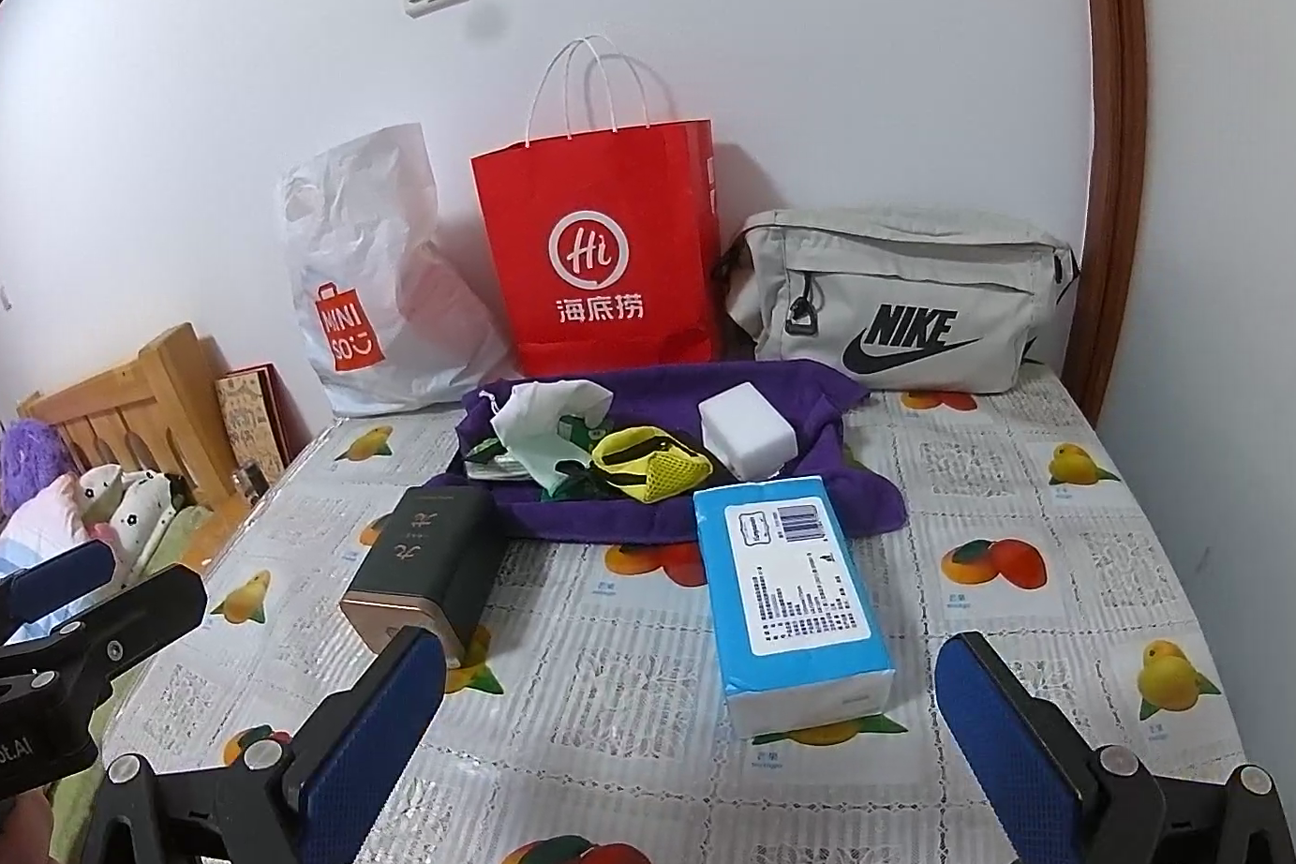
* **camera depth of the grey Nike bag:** 0.525m
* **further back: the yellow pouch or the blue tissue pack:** The yellow pouch
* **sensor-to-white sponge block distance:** 0.445m
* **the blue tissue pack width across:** 0.087m
